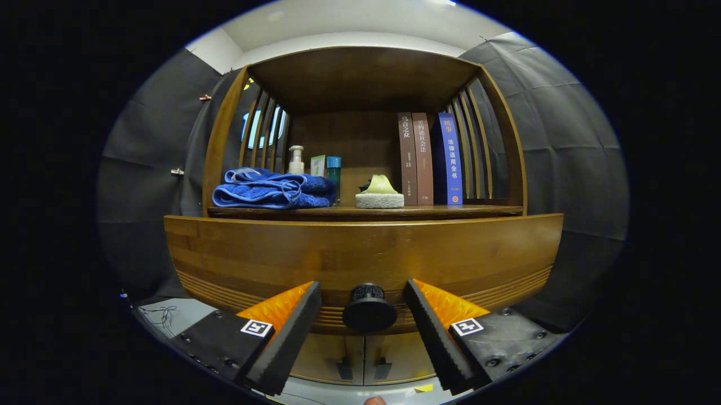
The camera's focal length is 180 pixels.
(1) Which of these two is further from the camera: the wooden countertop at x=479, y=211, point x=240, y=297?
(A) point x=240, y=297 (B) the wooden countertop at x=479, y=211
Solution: B
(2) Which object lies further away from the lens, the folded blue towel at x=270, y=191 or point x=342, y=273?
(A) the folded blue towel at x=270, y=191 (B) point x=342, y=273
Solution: A
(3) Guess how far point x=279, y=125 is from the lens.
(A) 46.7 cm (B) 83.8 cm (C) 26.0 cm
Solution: A
